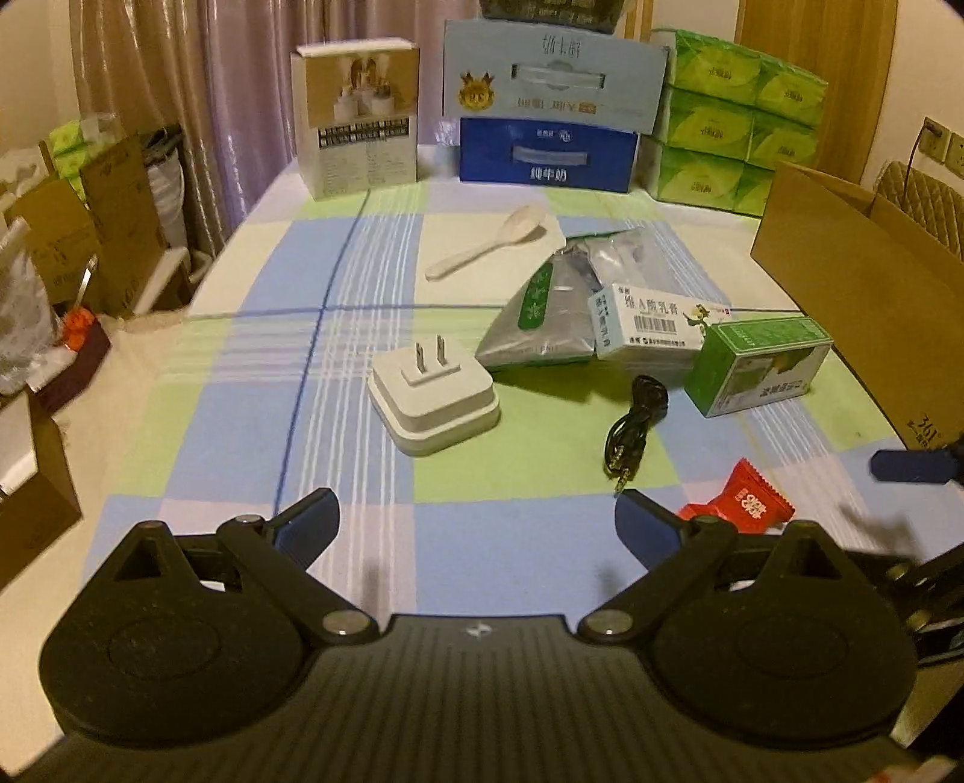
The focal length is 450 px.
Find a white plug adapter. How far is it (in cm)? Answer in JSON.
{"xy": [434, 394], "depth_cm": 23.4}
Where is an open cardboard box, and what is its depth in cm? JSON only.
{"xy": [855, 283], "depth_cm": 29.0}
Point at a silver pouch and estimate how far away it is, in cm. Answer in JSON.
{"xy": [541, 314], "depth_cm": 28.1}
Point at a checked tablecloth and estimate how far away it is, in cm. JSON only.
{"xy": [241, 421], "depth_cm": 24.6}
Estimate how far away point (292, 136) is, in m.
1.21
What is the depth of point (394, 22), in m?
1.04
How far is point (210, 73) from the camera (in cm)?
97.5
